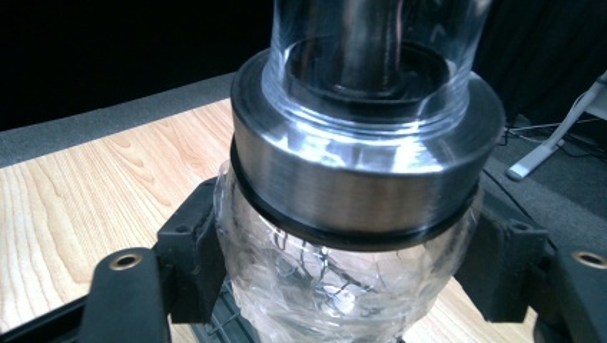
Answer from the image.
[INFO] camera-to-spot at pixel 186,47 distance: 5.3 feet
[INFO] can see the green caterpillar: No
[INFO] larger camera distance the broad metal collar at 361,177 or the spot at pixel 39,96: The spot at pixel 39,96
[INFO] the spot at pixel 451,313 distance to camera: 1.0 feet
